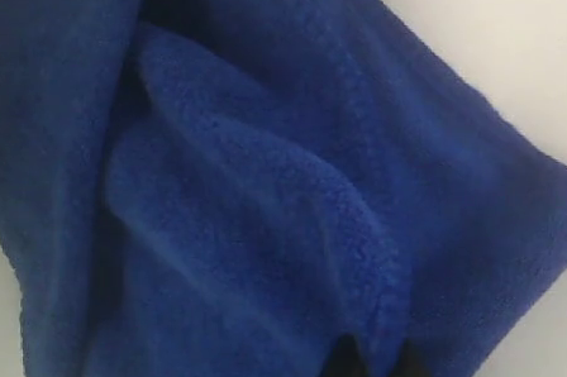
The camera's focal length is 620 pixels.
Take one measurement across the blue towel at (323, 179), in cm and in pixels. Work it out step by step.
Physical size: about 16.6 cm
Edge pixels: (13, 268), (511, 126)
Size in the image = sqrt((511 - 13)^2 + (268 - 126)^2) = 518 px
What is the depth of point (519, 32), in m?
0.202
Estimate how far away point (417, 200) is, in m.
0.192
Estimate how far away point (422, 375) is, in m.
0.100
